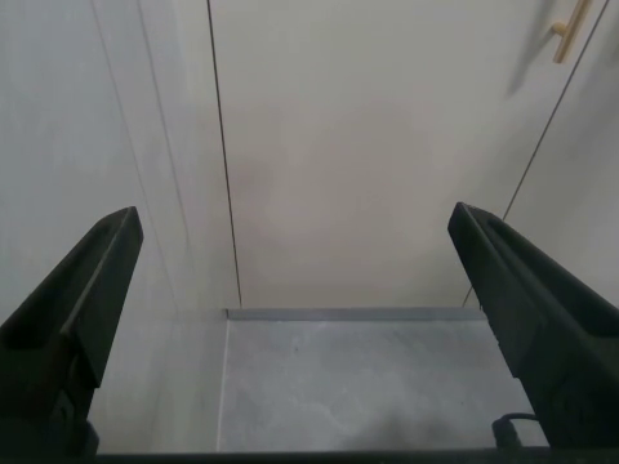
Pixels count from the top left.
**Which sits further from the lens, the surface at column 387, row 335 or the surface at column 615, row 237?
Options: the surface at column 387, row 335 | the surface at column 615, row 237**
the surface at column 387, row 335

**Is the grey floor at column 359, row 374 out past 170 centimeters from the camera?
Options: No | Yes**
No

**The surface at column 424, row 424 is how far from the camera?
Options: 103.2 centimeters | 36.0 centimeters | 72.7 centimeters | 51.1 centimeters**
72.7 centimeters

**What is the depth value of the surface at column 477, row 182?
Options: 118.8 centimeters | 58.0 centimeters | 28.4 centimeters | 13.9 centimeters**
58.0 centimeters

